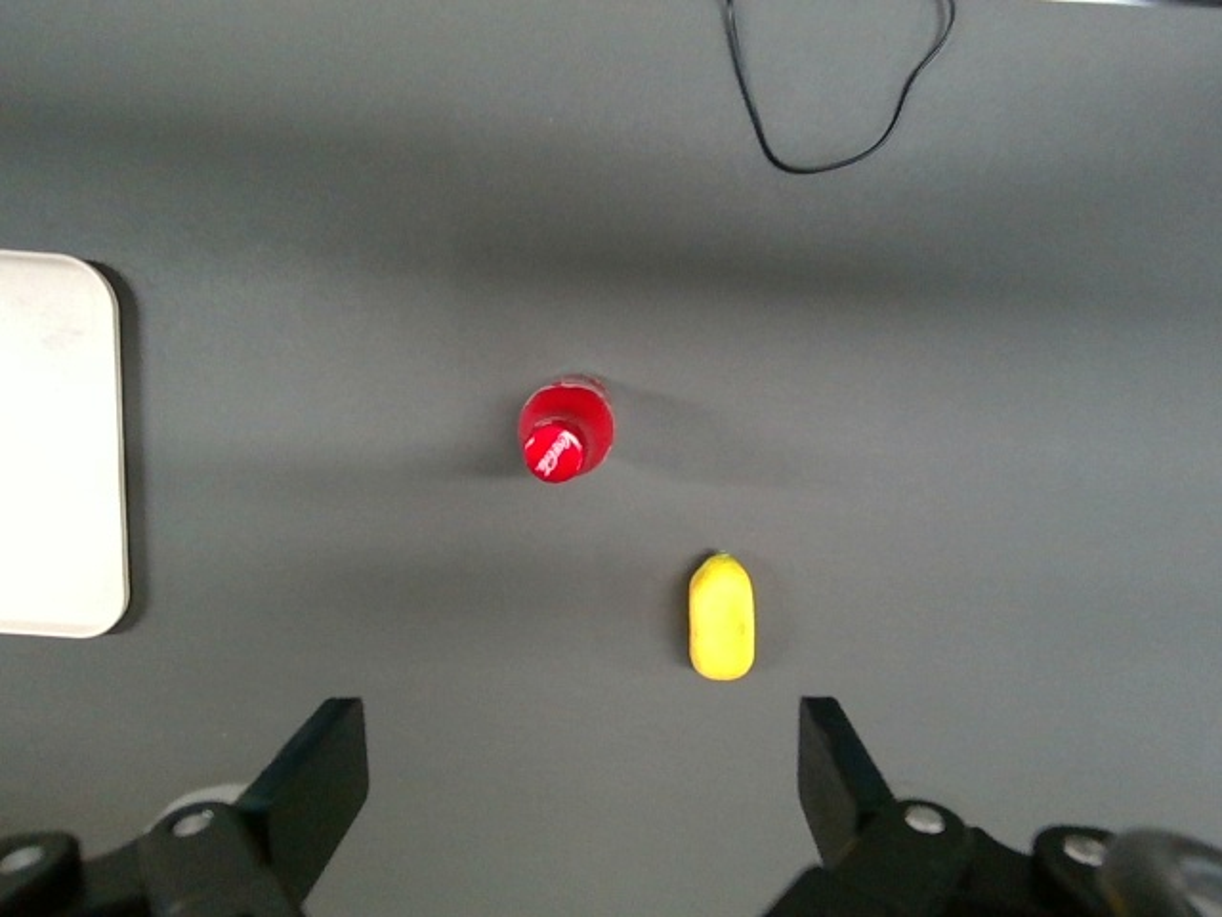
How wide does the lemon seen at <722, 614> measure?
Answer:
Measured across, the lemon seen at <722, 614> comes to 4.4 cm.
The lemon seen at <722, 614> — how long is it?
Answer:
Tip to tip, the lemon seen at <722, 614> measures about 8.6 cm.
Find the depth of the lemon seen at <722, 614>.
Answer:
The lemon seen at <722, 614> lies at roughly 48.1 cm from the camera.
